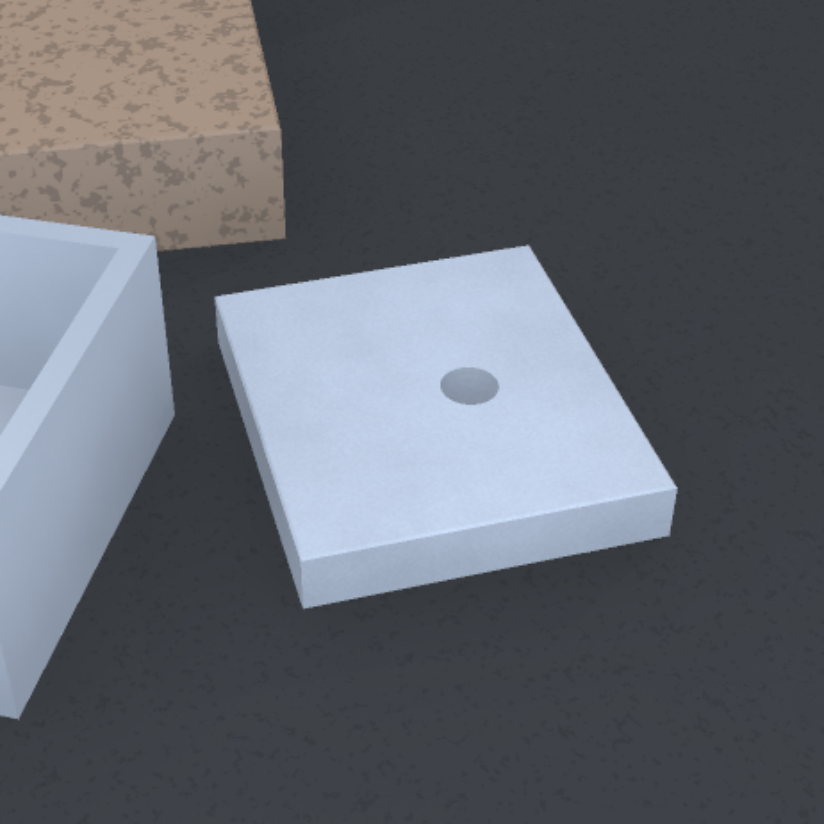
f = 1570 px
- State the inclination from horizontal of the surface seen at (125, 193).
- 90°
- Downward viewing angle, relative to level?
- 41°
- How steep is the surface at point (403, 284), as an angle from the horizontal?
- 0°
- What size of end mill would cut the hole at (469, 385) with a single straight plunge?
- 12 millimeters
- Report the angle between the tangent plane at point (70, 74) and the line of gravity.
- 90°
